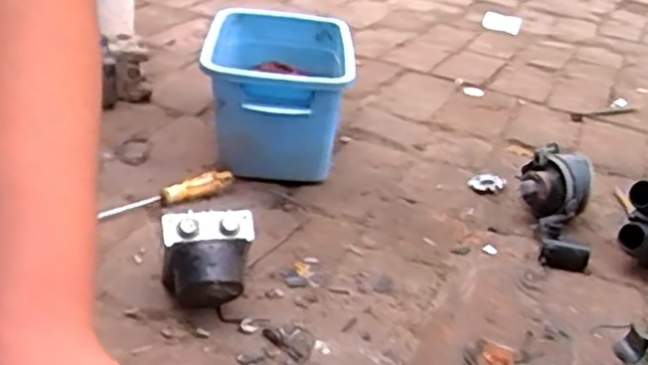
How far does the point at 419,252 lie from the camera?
0.878m

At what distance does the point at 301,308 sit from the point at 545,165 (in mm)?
391

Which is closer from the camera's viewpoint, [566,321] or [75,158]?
[75,158]

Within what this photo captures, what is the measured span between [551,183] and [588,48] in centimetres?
95.8

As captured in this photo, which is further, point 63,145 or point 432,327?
point 432,327

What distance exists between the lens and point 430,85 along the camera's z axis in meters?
1.437

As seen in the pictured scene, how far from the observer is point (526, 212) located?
38.70 inches

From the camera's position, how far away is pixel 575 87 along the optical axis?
1.459m

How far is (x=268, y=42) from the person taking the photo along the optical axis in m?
1.138

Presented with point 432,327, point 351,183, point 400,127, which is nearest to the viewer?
point 432,327

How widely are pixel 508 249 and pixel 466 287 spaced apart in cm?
10.2

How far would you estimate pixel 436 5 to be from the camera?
199.1cm

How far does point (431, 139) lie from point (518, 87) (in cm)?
33.6

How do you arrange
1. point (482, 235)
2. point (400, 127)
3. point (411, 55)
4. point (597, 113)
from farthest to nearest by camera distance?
point (411, 55) → point (597, 113) → point (400, 127) → point (482, 235)

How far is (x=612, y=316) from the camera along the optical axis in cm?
77.7

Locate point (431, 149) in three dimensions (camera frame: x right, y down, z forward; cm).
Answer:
(17.3, -5.2, 114.6)

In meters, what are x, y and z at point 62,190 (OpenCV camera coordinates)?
(-0.084, 0.003, 0.243)

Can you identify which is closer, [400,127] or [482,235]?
[482,235]

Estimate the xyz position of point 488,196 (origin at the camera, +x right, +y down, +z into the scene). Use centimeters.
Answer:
(23.4, 2.0, 101.2)

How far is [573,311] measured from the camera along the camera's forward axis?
0.784 metres

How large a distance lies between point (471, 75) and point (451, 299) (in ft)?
2.630

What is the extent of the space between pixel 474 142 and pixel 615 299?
0.415 meters

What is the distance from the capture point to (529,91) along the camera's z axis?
140.2 cm
